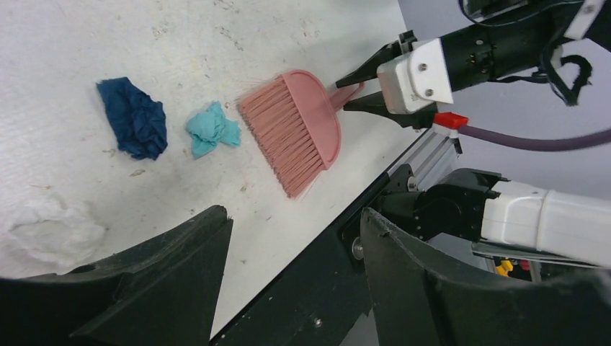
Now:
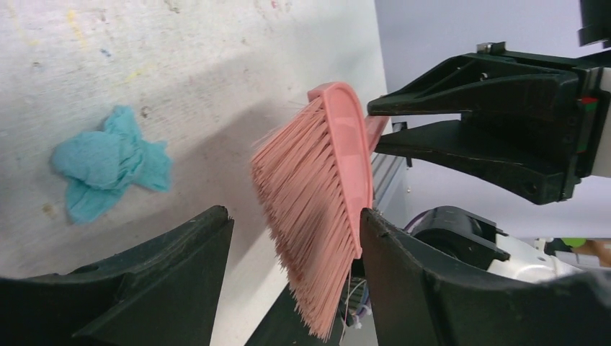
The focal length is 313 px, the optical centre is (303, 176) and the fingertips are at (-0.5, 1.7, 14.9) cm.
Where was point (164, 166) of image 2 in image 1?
[238, 133]
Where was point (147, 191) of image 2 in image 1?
[228, 145]
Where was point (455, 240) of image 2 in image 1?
[455, 191]
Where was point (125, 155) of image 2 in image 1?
[217, 123]
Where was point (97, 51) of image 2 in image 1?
[203, 76]
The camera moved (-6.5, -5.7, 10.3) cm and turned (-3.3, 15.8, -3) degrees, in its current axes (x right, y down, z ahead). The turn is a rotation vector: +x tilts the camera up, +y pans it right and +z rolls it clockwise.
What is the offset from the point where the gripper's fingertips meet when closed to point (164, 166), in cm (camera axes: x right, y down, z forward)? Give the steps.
Same point in image 1: (238, 133)
Lens distortion: small
With the camera's turn undone = (238, 133) rotated by (3.3, -15.8, 3) degrees = (142, 103)
Shift in y = 103 - 166 = -63 px
Pixels from centre = 103 - 176 = -73 px
Depth = (focal length * move down - pixels from centre * move ahead) / shift = (313 * (-5.7) - (-73) * 10.3) / (-63) = (-1784.1 - (-751.9)) / (-63) = -1032.2 / (-63) = 16.4 cm
Right of the camera = (x - centre x) * depth / focal length = (164 - 303) * 16.4 / 313 = -7.3 cm
Down from the camera = (y - centre y) * depth / focal length = (166 - 176) * 16.4 / 313 = -0.5 cm
Offset = (right, down, depth) - fingertips = (-7.3, -0.5, 16.4) - (-0.5, 1.7, 14.9) = (-6.8, -2.2, 1.5) cm
Would closing now pinch that exact spot? no
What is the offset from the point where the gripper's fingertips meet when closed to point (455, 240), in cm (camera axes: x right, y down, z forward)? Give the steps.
Same point in image 1: (455, 191)
Lens distortion: small
With the camera's turn undone = (455, 191) rotated by (3.3, -15.8, 3) degrees = (358, 177)
Shift in x = 358 - 455 = -97 px
Pixels from centre = 358 - 303 = 55 px
Depth = (focal length * move right - pixels from centre * move ahead) / shift = (313 * (-6.5) - 55 * 10.3) / (-97) = (-2034.5 - 566.5) / (-97) = -2601 / (-97) = 26.8 cm
Right of the camera = (x - centre x) * depth / focal length = (455 - 303) * 26.8 / 313 = 13.0 cm
Down from the camera = (y - centre y) * depth / focal length = (240 - 176) * 26.8 / 313 = 5.5 cm
Offset = (right, down, depth) - fingertips = (13.0, 5.5, 26.8) - (-0.5, 1.7, 14.9) = (13.5, 3.8, 11.9) cm
Would closing now pinch that exact spot? no
